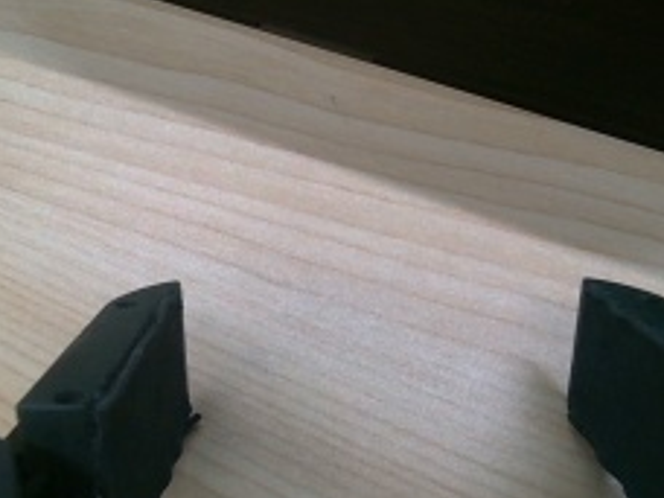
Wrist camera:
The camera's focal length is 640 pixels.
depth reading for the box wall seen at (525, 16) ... 5 inches
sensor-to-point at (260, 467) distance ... 4 inches
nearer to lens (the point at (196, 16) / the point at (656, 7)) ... the point at (656, 7)
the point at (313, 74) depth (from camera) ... 6 inches
